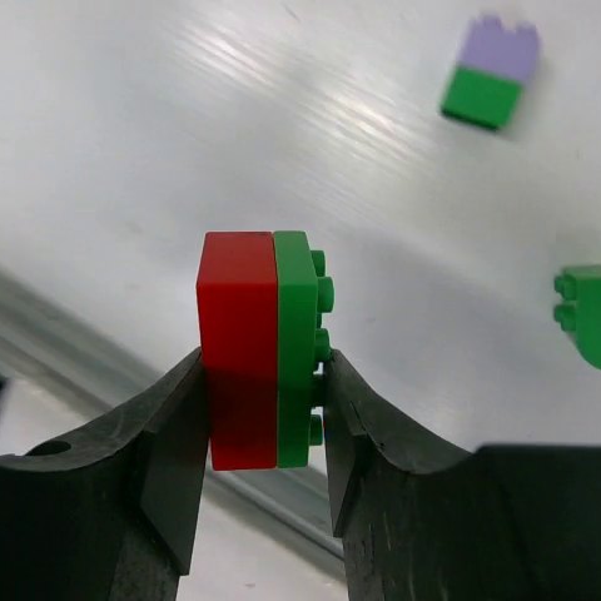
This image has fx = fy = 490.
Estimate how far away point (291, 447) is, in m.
0.141
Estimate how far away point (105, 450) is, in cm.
7.4
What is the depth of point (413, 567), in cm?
5.3
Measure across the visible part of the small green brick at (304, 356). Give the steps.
Physical span ≈ 6.7 cm
Endpoints: (302, 232), (307, 464)
Span in the image = √((307 − 302)² + (464 − 232)²) = 232 px
